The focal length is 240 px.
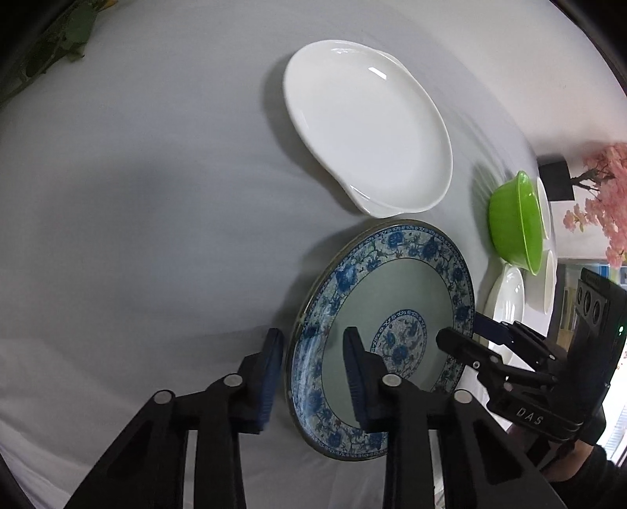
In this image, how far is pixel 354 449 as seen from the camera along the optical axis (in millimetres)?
126

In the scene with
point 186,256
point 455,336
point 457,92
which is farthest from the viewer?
point 457,92

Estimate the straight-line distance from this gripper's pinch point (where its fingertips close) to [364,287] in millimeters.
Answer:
40

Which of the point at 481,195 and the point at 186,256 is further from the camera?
the point at 481,195

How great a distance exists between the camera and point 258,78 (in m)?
0.108

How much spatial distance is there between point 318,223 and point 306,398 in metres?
0.095

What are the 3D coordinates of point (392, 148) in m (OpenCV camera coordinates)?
(0.055, -0.087, 0.147)

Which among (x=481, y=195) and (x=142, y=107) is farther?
(x=481, y=195)

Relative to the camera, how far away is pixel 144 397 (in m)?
0.088

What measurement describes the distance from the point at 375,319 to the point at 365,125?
5.02 inches

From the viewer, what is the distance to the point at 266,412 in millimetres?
71

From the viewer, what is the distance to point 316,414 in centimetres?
12.1

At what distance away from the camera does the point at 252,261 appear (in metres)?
0.113

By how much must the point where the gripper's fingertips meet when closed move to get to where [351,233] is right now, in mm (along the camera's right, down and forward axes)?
(22, -57, 7)

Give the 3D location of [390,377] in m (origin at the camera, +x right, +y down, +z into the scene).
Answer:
(0.028, 0.039, 0.080)

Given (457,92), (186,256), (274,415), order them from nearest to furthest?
(186,256) < (274,415) < (457,92)

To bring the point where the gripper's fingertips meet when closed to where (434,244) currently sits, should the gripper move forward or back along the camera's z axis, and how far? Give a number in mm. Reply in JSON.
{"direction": "forward", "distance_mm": 22}

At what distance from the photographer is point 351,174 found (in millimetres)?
128

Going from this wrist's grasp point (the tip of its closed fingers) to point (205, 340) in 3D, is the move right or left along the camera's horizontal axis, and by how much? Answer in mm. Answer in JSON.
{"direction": "left", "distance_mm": 52}

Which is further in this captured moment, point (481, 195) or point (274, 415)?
point (481, 195)

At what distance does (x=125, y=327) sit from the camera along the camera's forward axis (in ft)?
0.281

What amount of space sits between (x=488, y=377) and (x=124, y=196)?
261mm

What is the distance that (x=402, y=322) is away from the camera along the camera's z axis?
0.154 metres

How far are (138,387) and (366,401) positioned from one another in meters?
0.108

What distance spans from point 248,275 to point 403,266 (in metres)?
0.096

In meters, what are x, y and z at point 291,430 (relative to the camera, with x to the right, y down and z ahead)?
(-0.014, 0.096, 0.123)

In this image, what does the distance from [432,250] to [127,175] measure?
0.620 feet
